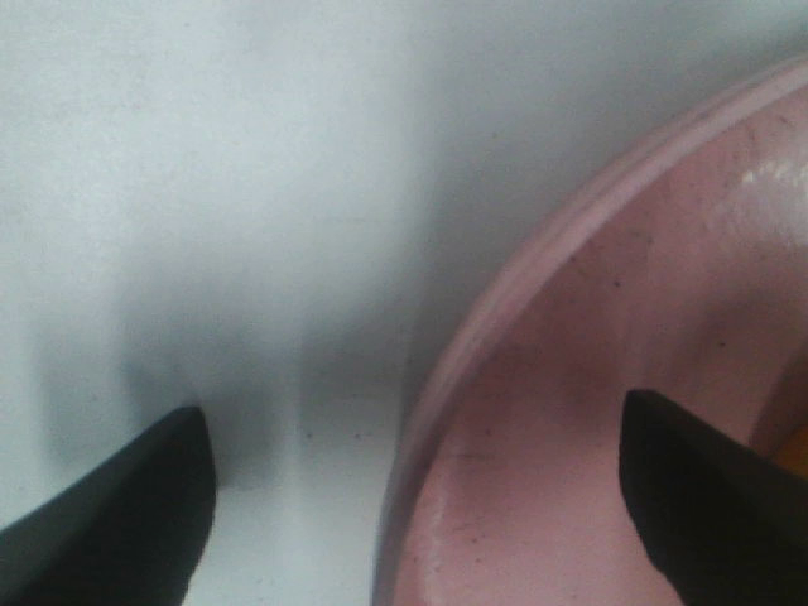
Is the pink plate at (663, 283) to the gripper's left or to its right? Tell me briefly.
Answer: Right.
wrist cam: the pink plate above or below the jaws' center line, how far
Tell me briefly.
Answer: Target offset 0.034 meters up.
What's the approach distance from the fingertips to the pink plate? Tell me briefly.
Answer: 0.017 meters forward.
